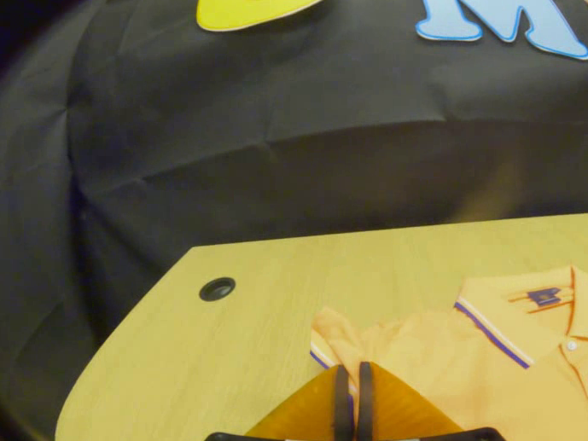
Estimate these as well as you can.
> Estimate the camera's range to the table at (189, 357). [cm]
26.0 centimetres
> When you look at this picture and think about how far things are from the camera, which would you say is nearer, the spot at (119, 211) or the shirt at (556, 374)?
the shirt at (556, 374)
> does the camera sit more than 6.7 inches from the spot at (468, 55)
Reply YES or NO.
YES
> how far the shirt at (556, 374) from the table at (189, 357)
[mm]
368 millimetres
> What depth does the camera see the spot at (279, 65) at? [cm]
44.8 centimetres
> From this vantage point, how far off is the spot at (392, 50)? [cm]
37.5 centimetres
